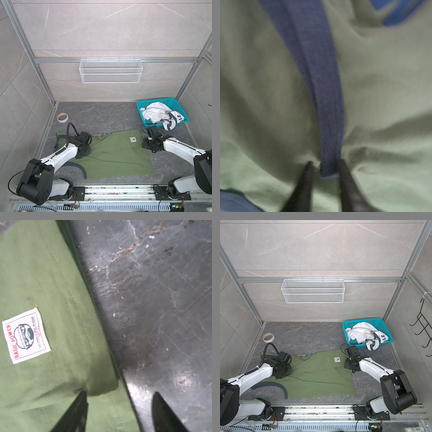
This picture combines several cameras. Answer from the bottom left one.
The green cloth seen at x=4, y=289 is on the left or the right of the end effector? Left
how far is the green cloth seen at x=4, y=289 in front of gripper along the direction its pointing 56 millimeters
